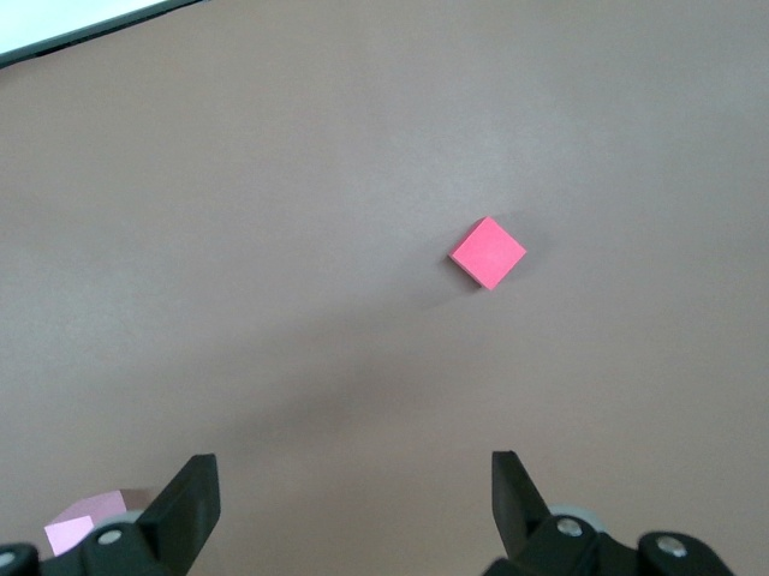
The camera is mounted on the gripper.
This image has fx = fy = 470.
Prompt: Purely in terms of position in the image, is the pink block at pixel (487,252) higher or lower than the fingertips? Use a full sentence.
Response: The pink block at pixel (487,252) is higher in the image.

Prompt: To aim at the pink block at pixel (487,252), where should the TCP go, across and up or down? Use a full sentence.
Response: Aiming the tool tip at the pink block at pixel (487,252) without moving forward requires 12.4 centimetres to the right and 6.0 centimetres up.

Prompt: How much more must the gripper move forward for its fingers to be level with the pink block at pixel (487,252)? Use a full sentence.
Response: Counting only the direction the gripper points, the pink block at pixel (487,252) is ahead of the jaw tips by 35.5 centimetres.

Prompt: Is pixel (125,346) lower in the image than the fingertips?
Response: No.

